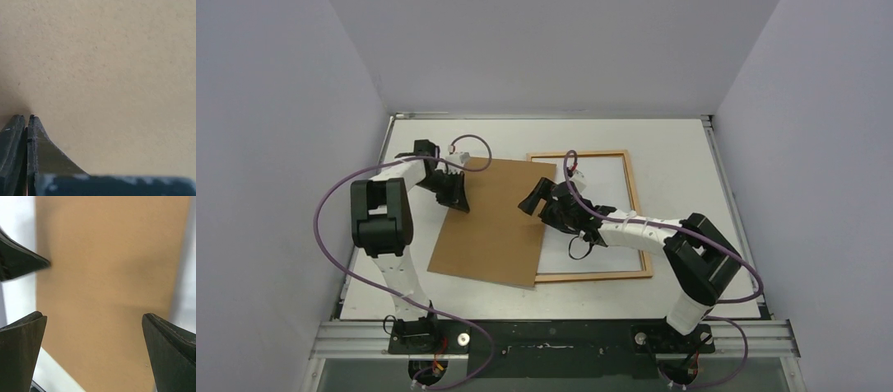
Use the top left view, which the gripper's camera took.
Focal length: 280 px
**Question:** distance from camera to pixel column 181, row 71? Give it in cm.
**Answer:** It's roughly 20.4cm from the lens.

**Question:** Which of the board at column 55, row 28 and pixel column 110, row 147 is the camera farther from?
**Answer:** My answer is pixel column 110, row 147.

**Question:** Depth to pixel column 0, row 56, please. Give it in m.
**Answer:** I'd estimate 0.121m.

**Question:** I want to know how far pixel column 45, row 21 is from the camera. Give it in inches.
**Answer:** Depth: 4.9in.

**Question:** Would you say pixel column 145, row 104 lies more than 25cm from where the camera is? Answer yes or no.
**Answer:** no

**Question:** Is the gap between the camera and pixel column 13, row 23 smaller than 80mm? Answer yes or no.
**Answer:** no

